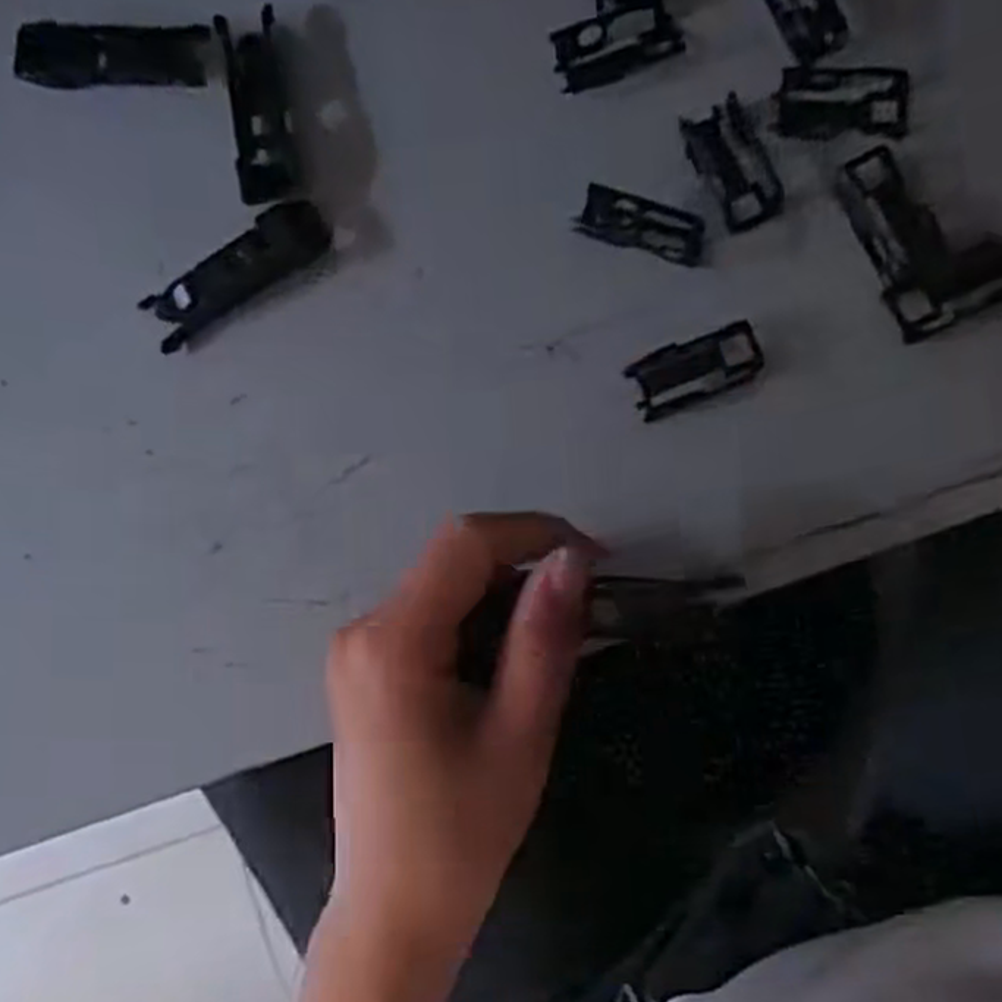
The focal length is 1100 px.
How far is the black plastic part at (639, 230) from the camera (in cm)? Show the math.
Endpoints: (583, 207), (703, 243)
True span: about 3.9 cm
Apparent span = sqrt((703 - 583)^2 + (243 - 207)^2) = 125 px
Depth = focal length * true span / apparent span = 1100 * 3.9 / 125 = 34.3 cm
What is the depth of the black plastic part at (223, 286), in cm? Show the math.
Endpoints: (157, 317), (321, 214)
True span: about 6.4 cm
Apparent span = sqrt((321 - 157)^2 + (317 - 214)^2) = 194 px
Depth = focal length * true span / apparent span = 1100 * 6.4 / 194 = 36.3 cm
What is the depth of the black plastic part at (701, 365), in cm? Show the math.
Endpoints: (636, 405), (764, 355)
True span: about 4.3 cm
Apparent span = sqrt((764 - 636)^2 + (405 - 355)^2) = 137 px
Depth = focal length * true span / apparent span = 1100 * 4.3 / 137 = 34.5 cm
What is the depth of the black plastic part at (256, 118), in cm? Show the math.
Endpoints: (222, 15), (256, 205)
True span: about 6.4 cm
Apparent span = sqrt((256 - 222)^2 + (205 - 15)^2) = 193 px
Depth = focal length * true span / apparent span = 1100 * 6.4 / 193 = 36.5 cm
